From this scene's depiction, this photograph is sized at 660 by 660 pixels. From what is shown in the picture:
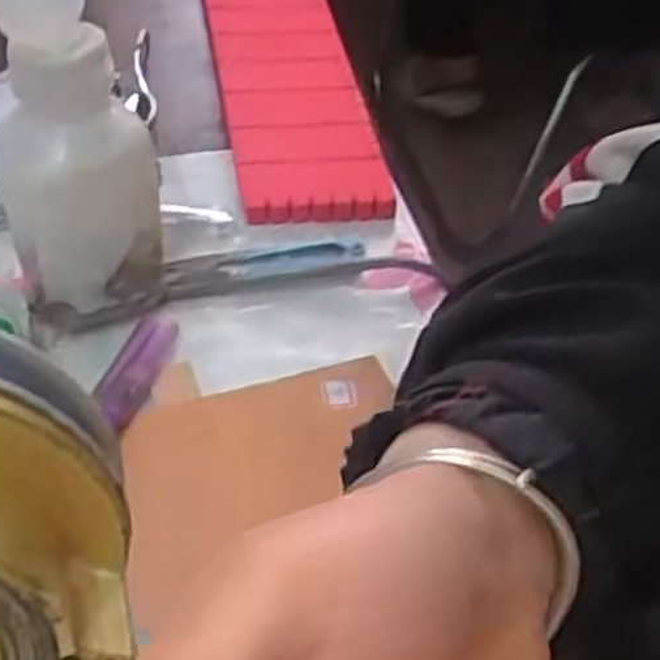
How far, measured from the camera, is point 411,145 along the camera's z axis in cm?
177.2

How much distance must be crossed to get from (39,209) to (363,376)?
155 millimetres

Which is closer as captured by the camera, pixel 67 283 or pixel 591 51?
pixel 67 283

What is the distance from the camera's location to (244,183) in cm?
52.1

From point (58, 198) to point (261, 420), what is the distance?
0.407 feet

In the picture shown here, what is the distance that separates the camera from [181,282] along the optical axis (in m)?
0.47

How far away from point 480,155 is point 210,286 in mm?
1303

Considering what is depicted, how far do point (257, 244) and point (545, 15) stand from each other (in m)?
1.00

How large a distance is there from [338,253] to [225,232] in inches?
2.48

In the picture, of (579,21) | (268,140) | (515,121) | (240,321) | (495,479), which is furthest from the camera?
(515,121)

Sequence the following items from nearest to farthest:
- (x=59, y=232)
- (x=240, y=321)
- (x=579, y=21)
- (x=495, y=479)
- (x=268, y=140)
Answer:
(x=495, y=479)
(x=59, y=232)
(x=240, y=321)
(x=268, y=140)
(x=579, y=21)

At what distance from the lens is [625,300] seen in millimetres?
295

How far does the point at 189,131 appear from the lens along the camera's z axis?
0.57 m

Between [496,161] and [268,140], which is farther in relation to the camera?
[496,161]

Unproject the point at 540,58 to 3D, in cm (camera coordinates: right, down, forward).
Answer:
(29.8, -38.5, 142.5)

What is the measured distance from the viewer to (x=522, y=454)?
24.4 centimetres

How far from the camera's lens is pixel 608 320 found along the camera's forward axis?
0.959 ft

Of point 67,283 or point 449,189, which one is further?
point 449,189

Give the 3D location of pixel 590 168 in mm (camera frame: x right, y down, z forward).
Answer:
(96, -60, 372)

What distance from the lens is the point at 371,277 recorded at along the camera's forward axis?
1.586 feet

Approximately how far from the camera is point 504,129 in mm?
1684

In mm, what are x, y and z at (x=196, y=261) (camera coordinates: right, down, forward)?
(-66, -34, 482)

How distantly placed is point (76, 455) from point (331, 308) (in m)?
0.29
